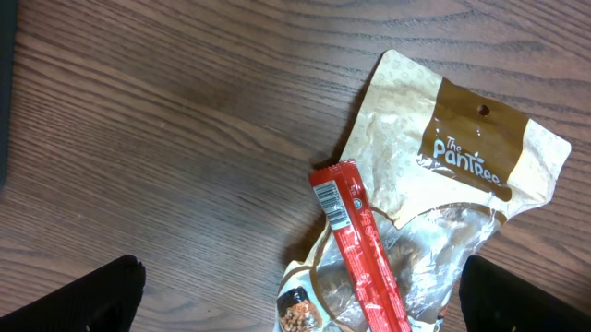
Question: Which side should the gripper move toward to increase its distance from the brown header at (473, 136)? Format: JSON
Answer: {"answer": "left"}

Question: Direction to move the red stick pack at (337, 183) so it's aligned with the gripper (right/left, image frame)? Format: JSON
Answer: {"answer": "left"}

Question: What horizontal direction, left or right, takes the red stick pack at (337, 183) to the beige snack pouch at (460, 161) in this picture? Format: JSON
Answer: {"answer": "right"}

